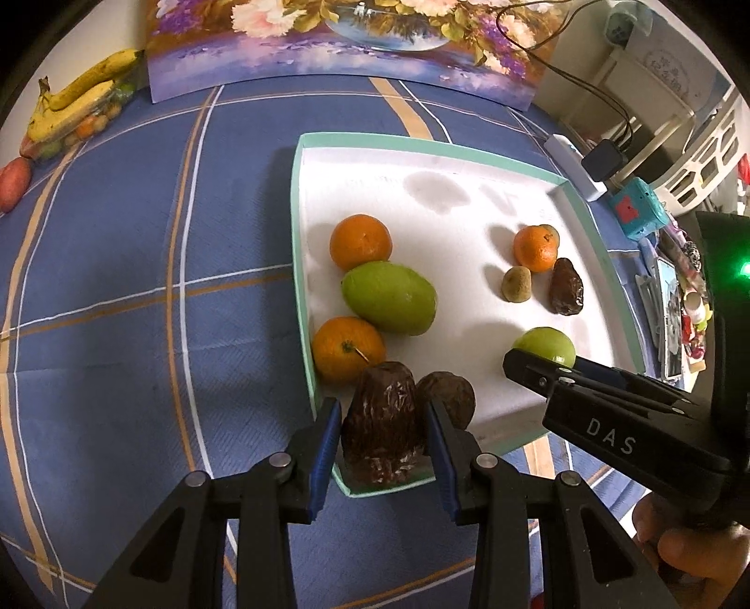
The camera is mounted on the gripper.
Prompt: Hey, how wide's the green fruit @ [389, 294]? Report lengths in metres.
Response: Roughly 0.034 m

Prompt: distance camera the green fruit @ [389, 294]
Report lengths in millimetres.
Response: Roughly 136 mm

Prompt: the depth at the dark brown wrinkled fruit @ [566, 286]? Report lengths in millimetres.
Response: Roughly 186 mm

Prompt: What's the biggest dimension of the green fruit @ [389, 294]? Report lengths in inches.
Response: Roughly 1.9 in

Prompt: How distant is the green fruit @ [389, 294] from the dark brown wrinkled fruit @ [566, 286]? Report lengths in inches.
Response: Roughly 5.9 in

